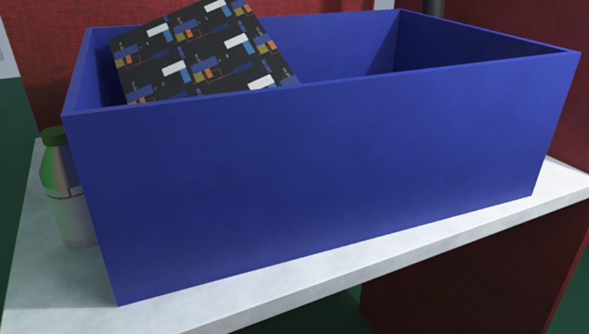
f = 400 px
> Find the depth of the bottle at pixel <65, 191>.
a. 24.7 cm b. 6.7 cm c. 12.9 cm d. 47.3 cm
d
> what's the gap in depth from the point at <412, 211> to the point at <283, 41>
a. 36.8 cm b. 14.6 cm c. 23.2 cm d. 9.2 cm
c
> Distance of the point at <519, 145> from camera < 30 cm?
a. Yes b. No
b
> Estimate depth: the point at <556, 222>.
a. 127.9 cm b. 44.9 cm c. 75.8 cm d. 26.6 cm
c
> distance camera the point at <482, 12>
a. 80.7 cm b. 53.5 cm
a
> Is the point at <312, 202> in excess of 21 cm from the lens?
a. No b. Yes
b
